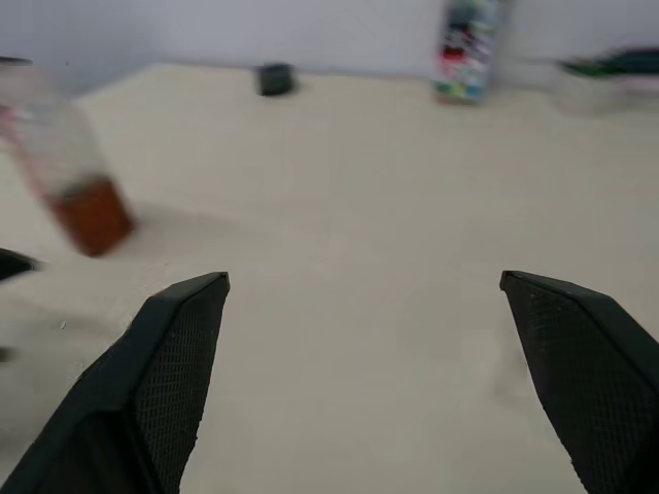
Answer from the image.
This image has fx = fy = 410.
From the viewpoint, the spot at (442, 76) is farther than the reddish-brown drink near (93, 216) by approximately one hundred seventy-nine millimetres.
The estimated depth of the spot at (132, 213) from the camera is four hundred ten millimetres.
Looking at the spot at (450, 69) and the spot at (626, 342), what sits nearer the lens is the spot at (626, 342).
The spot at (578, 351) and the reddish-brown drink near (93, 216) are three hundred sixty-eight millimetres apart.
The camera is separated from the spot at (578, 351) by seventy-three millimetres.
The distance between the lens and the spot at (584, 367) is seventy-one millimetres.
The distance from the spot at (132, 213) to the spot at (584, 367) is four hundred nineteen millimetres.
